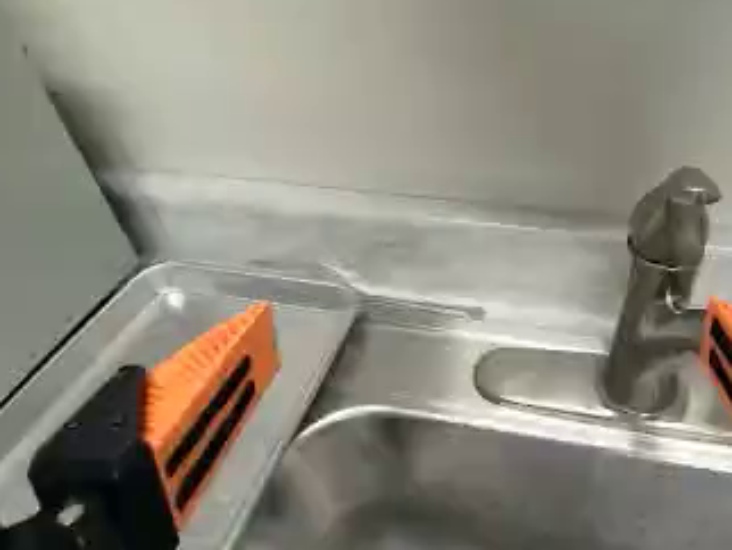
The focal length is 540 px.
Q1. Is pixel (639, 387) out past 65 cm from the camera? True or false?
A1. false

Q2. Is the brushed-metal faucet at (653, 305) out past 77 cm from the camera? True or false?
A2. false

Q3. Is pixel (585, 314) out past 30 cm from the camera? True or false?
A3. true

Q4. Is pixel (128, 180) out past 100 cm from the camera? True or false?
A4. false

